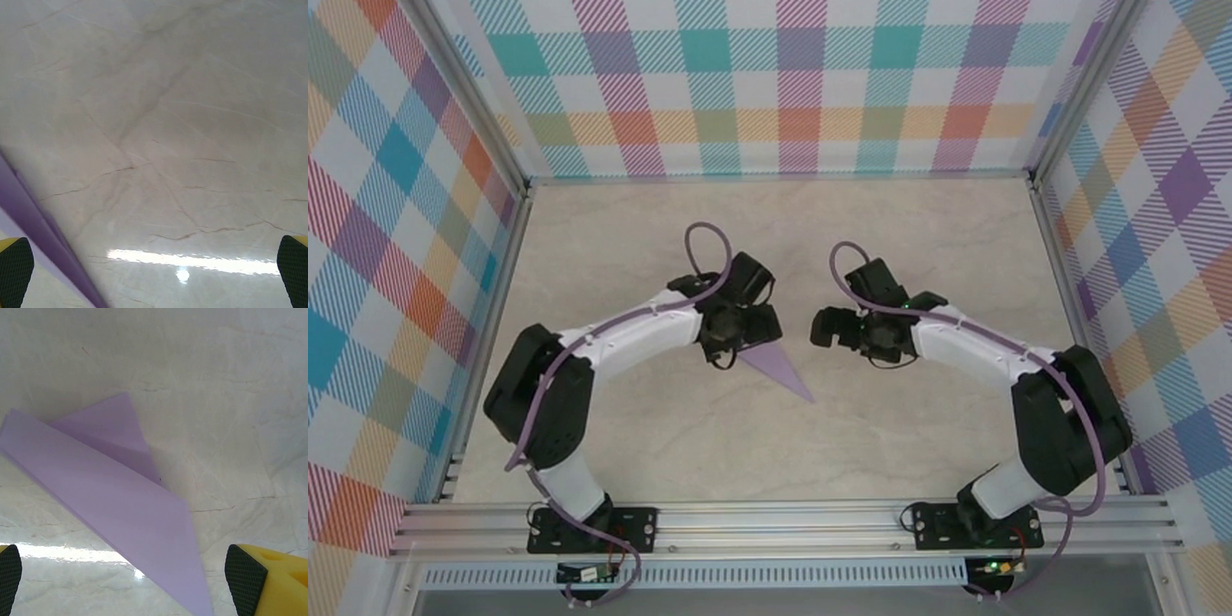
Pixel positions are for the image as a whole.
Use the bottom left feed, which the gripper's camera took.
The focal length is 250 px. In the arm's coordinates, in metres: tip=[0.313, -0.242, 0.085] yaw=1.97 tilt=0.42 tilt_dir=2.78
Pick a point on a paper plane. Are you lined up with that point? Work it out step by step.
Paper plane: at (111, 499)
Where the gripper would land: (90, 505)
Gap right in the image ≈ 0.013 m
Gap up in the image ≈ 0.002 m
Image right, in the arm's axes = (cos(yaw), sin(yaw)) = (cos(1.97), sin(1.97)) = (-0.389, 0.921)
Image up, in the arm's axes = (-sin(yaw), cos(yaw)) = (-0.921, -0.389)
Move = gap right × image right + gap up × image up = 0.013 × (-0.389, 0.921) + 0.002 × (-0.921, -0.389) = (-0.007, 0.011) m
New position = tip + move = (0.313, -0.242) + (-0.007, 0.011) = (0.306, -0.231) m
Distance to move = √((-0.007)² + 0.011²) = 0.013 m
Lined up (within 0.02 m)? 0.013 < 0.02, so yes
